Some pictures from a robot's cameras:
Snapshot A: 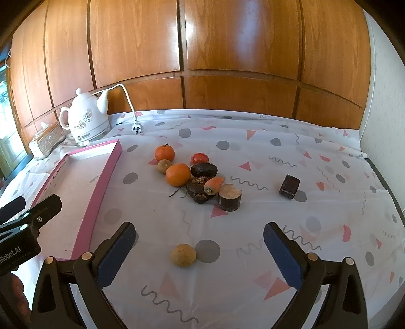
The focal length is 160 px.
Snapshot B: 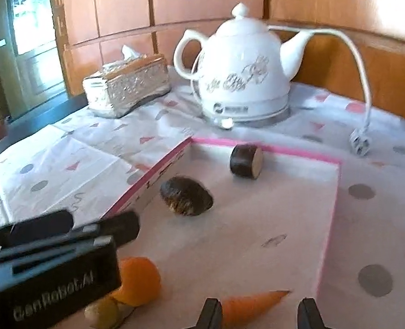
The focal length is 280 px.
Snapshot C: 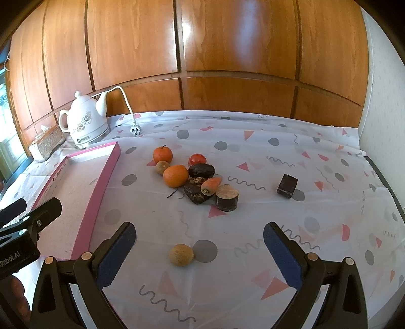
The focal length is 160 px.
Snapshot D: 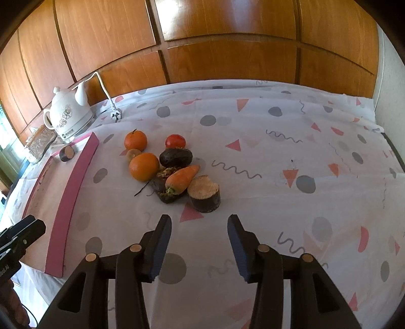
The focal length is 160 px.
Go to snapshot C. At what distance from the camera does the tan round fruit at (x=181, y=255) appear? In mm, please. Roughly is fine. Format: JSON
{"value_mm": 146}
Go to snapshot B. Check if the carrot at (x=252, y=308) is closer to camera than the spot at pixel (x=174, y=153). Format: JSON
{"value": true}
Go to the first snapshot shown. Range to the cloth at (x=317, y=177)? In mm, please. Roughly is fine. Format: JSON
{"value_mm": 257}
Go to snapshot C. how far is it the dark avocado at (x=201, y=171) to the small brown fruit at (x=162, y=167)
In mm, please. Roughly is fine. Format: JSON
{"value_mm": 72}
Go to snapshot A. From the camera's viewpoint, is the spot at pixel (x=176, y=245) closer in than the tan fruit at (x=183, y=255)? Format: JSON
{"value": false}
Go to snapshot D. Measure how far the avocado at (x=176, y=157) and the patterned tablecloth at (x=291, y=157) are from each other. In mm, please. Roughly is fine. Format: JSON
{"value_mm": 161}
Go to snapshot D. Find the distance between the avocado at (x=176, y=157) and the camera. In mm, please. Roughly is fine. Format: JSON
{"value_mm": 185}
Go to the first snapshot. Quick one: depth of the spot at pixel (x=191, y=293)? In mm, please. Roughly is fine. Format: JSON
{"value_mm": 126}
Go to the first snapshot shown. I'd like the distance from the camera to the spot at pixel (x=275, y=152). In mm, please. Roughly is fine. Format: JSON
{"value_mm": 324}
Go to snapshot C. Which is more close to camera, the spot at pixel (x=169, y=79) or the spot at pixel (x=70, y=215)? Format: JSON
{"value": "spot at pixel (x=70, y=215)"}
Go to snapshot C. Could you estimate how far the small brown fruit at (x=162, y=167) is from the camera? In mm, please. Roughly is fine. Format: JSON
{"value_mm": 267}
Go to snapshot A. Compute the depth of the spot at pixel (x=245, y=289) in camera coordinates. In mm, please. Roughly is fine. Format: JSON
{"value_mm": 126}
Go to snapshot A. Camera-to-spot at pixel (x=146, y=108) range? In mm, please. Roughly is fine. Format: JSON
{"value_mm": 501}
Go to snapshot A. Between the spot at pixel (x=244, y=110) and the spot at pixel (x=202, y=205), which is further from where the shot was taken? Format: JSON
{"value": "spot at pixel (x=244, y=110)"}
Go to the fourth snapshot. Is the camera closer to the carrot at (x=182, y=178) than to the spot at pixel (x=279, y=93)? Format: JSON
{"value": true}
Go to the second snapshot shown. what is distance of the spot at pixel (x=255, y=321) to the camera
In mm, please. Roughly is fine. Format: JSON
{"value_mm": 160}
